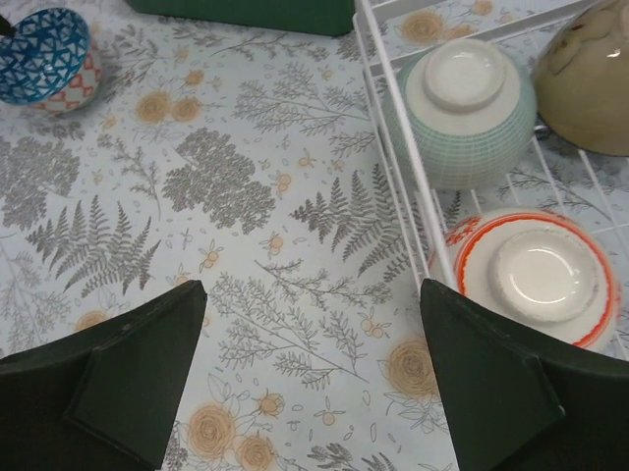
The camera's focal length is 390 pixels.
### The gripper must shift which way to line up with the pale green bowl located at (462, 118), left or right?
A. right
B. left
A

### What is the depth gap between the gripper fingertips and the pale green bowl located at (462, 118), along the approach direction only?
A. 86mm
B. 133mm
B

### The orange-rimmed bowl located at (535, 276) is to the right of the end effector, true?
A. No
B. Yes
B

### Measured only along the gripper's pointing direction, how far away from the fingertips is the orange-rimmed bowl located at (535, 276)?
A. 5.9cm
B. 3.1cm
B

